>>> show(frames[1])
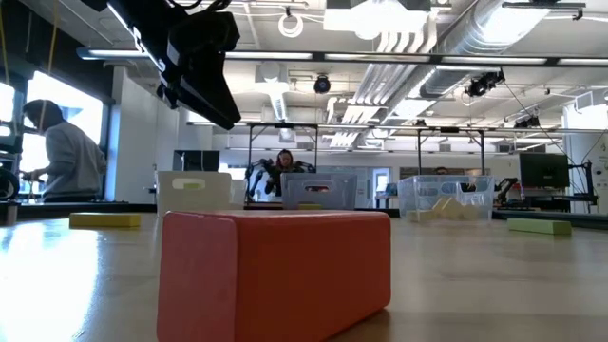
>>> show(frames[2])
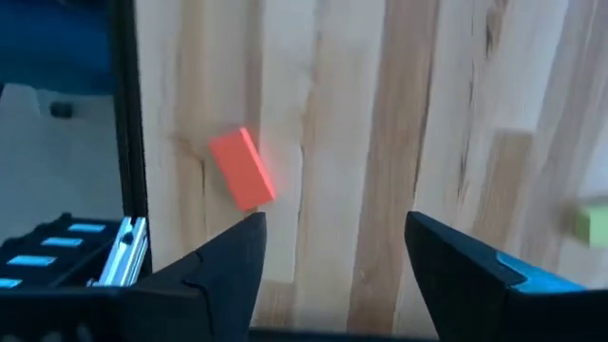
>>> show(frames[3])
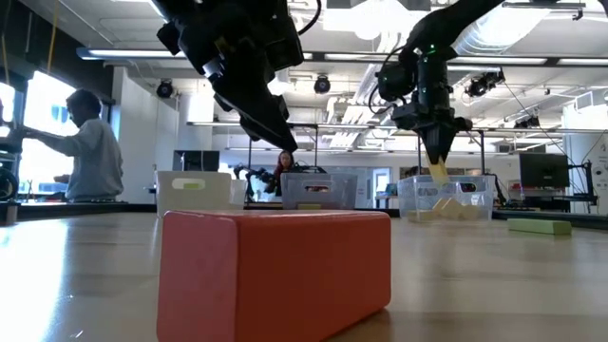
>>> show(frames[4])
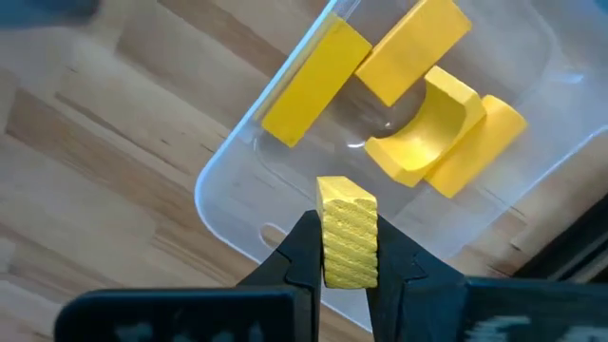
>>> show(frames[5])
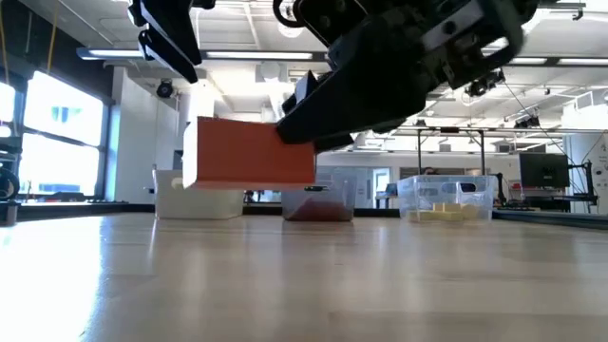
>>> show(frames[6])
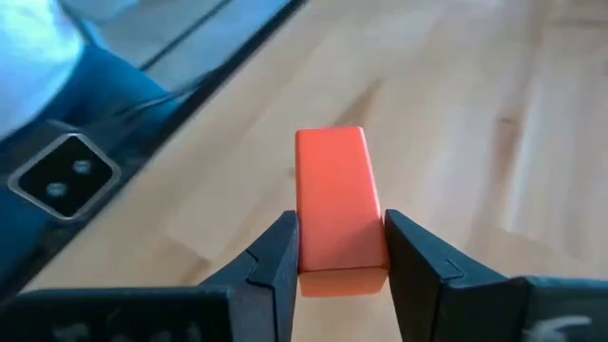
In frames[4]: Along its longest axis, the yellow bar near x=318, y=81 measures 7 centimetres.
